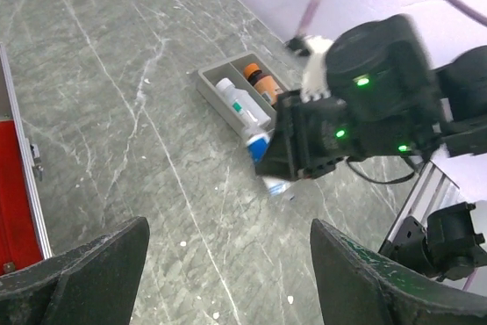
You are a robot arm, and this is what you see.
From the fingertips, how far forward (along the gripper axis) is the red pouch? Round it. 8cm
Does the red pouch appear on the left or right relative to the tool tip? Left
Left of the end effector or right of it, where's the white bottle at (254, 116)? Right
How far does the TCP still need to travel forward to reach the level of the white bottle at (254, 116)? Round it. 34cm
